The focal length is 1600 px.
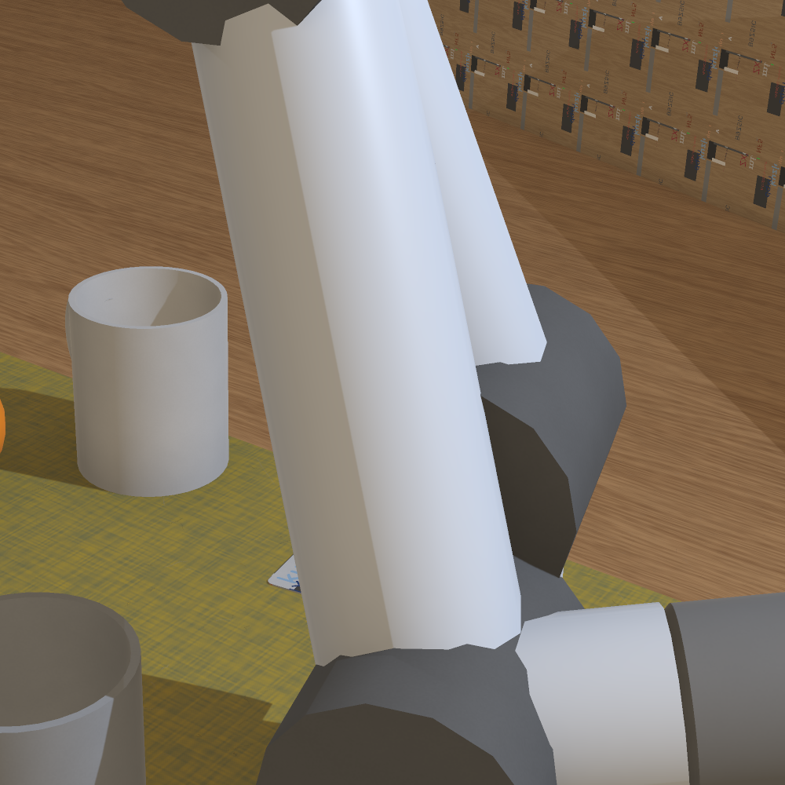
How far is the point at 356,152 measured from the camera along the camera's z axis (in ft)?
1.463

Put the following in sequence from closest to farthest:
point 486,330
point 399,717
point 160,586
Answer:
point 399,717 < point 486,330 < point 160,586

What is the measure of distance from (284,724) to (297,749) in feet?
0.035

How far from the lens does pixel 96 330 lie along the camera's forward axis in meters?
0.767

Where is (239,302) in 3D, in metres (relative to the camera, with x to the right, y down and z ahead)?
(-0.277, -0.163, 2.893)

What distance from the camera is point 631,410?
2.568 meters

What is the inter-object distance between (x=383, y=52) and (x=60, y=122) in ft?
11.444

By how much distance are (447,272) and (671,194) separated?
3.135m

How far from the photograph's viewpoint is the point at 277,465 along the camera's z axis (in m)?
0.474

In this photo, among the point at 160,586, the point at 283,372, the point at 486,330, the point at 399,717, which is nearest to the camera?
the point at 399,717

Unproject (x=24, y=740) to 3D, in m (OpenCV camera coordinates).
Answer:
(-0.109, 0.103, 0.471)

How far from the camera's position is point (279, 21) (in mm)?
444

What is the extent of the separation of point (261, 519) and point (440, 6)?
3411 mm

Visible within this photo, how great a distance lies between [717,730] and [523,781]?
59mm

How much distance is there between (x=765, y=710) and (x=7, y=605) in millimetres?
248

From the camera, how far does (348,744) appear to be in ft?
1.418

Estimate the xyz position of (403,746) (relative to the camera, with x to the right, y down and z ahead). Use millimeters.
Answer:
(3, 95, 427)

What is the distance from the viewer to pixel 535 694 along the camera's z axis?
44.8cm

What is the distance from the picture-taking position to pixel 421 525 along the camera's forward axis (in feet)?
1.466

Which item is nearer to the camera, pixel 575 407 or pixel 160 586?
pixel 575 407

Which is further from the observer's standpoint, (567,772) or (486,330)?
(486,330)

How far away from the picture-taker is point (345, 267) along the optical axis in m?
0.445

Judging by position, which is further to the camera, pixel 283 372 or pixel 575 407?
pixel 575 407
